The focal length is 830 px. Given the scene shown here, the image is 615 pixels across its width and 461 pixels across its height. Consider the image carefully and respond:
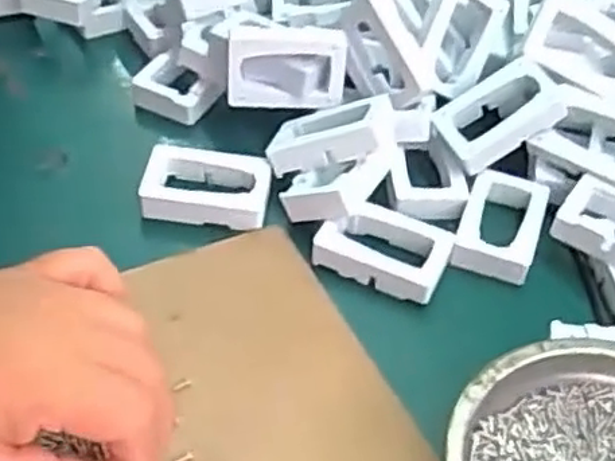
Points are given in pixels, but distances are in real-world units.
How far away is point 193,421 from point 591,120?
0.868 feet

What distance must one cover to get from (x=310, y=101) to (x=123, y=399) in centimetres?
23.3

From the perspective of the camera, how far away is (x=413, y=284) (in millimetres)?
389

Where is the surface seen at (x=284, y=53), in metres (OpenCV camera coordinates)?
(-0.012, -0.092, 0.442)

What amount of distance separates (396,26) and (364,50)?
0.025m

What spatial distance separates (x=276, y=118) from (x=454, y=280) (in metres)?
0.136

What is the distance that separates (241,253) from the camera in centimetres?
41.1

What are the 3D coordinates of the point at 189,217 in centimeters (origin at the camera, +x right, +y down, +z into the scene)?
(-5.9, -0.6, 42.0)

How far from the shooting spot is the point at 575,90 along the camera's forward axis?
44.4 cm

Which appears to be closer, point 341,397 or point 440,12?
point 341,397

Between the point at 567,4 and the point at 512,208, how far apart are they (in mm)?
115

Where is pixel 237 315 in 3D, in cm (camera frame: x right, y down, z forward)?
(-3.2, 3.9, 38.0)

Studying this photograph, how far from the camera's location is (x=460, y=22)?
18.78 inches

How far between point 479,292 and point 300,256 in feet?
0.296

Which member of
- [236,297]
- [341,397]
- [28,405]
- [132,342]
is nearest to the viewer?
[28,405]

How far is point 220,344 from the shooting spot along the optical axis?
370 millimetres

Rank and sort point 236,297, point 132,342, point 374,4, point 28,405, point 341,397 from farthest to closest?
point 374,4
point 236,297
point 341,397
point 132,342
point 28,405

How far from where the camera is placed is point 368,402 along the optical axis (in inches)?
13.35

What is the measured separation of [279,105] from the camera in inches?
18.01

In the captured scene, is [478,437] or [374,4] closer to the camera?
[478,437]

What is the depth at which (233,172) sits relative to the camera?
1.425 ft

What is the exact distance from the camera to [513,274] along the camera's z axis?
0.402m
